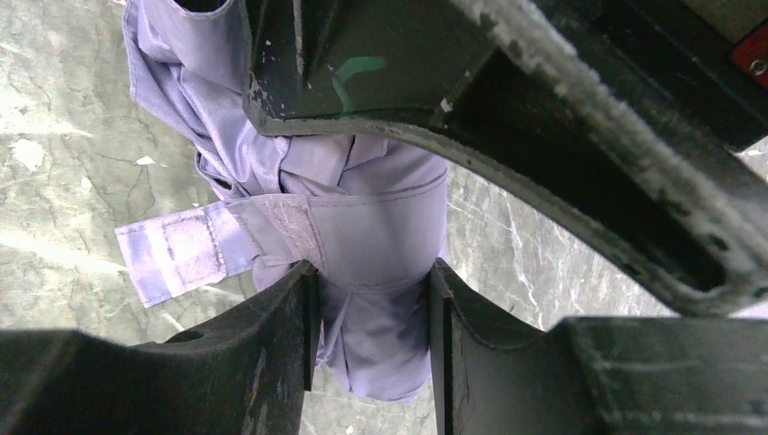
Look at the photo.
[INFO] the fabric near (334, 201) lateral displacement: Left: 1.0 centimeters.
